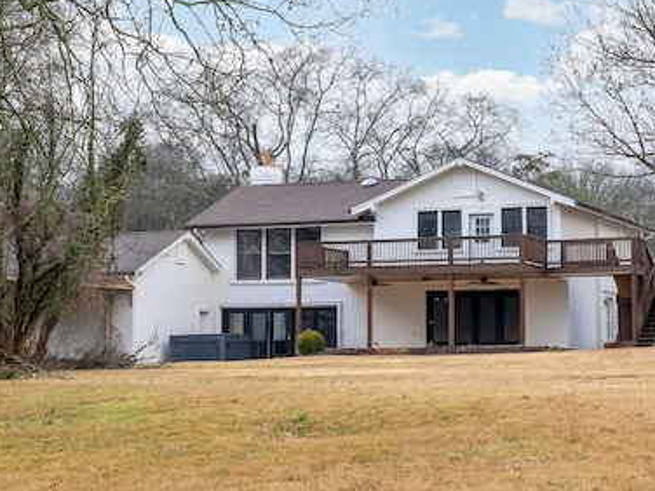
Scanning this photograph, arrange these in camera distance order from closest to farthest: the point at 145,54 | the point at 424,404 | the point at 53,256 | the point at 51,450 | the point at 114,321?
the point at 145,54
the point at 51,450
the point at 424,404
the point at 53,256
the point at 114,321

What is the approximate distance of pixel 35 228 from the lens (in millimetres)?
24025

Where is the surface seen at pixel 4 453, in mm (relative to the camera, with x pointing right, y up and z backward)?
(-3245, -2092, -12064)

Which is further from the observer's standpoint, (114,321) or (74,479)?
(114,321)

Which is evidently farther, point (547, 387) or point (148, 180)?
point (148, 180)

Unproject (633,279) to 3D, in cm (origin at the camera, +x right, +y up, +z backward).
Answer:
(857, -96, -3455)

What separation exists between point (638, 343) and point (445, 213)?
6.76 m

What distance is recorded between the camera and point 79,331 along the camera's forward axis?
108 feet

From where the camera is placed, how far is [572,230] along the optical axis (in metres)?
36.5

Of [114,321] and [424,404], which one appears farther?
[114,321]

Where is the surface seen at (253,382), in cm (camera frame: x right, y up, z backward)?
(-118, -218, -1933)

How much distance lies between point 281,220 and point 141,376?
15490 millimetres

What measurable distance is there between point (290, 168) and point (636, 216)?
15.5 m

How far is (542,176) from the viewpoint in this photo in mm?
48897

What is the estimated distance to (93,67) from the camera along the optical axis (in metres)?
9.33

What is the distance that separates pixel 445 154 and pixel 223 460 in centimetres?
4710

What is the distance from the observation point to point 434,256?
117 ft

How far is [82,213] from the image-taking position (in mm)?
23993

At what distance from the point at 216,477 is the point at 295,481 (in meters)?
0.76

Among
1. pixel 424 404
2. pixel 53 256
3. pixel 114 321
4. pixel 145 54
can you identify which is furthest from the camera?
pixel 114 321

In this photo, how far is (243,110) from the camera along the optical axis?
9.34 metres

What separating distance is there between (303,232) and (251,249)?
185cm

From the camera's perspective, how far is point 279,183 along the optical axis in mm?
43229
